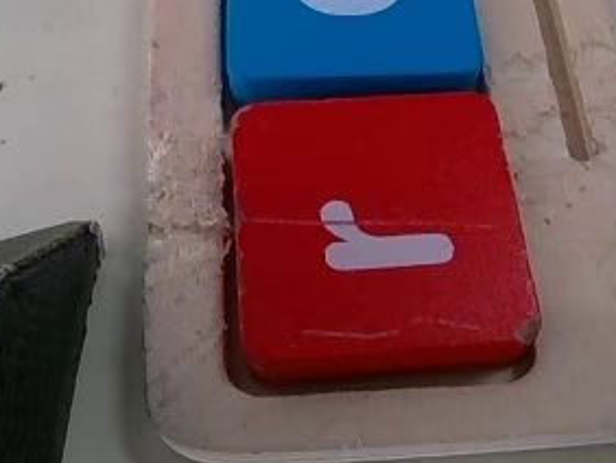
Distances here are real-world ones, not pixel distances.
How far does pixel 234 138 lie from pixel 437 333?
0.032 metres

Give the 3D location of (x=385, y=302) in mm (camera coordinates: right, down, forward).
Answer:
(8, 7, 91)

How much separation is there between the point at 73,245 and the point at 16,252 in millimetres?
11

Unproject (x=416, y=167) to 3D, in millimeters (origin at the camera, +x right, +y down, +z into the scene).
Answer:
(12, -7, 98)

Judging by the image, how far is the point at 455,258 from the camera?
0.307 ft

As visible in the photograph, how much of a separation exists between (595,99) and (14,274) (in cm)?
7.5

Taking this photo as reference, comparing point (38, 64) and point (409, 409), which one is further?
point (38, 64)

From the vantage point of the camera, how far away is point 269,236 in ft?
0.309

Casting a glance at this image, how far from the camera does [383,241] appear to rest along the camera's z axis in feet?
0.309

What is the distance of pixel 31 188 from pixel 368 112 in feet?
0.145

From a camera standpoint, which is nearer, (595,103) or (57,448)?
(57,448)

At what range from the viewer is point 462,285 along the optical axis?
0.092m

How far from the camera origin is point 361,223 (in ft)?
0.312

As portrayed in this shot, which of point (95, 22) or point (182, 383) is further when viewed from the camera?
point (95, 22)

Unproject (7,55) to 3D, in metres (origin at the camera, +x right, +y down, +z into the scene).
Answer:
(-0.042, -0.025, 0.118)

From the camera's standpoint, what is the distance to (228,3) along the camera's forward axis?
4.23 inches

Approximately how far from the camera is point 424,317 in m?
0.091

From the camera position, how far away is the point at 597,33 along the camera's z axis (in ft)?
0.376

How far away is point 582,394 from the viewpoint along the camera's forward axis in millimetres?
94

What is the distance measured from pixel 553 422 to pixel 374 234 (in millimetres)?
28

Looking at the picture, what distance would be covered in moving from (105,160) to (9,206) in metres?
0.013
